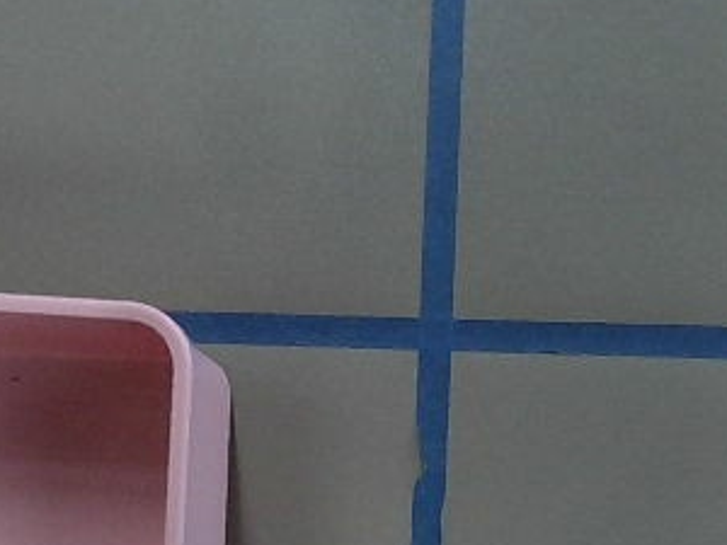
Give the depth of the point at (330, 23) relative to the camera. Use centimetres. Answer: 36.1 centimetres
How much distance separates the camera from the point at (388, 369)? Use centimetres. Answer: 34.9 centimetres
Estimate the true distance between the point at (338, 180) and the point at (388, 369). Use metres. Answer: 0.062 metres
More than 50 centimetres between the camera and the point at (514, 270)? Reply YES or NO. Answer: NO
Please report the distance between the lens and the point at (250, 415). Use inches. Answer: 13.7 inches
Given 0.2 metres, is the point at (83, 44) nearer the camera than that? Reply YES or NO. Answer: NO
